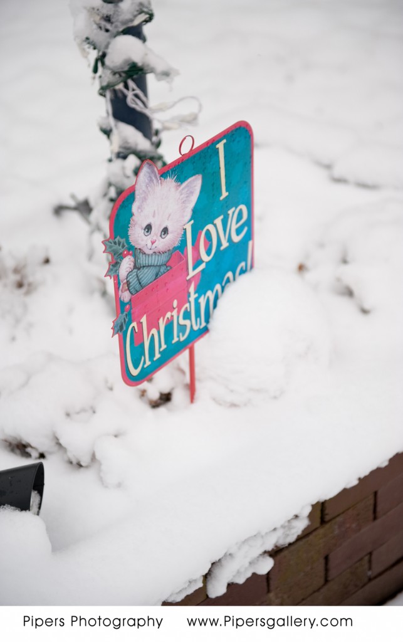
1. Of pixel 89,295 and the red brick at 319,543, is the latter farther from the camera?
No
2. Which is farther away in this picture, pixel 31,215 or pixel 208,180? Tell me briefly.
pixel 31,215
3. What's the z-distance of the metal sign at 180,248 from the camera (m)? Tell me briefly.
About 1.55 metres from the camera.
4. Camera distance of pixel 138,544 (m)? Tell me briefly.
Approximately 1.44 metres.
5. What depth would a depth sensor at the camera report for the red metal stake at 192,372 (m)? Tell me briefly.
Approximately 1.63 metres.
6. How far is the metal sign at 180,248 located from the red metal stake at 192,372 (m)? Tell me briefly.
Roughly 0.21 metres.
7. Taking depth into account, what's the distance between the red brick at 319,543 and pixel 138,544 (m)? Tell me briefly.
About 0.33 metres apart.
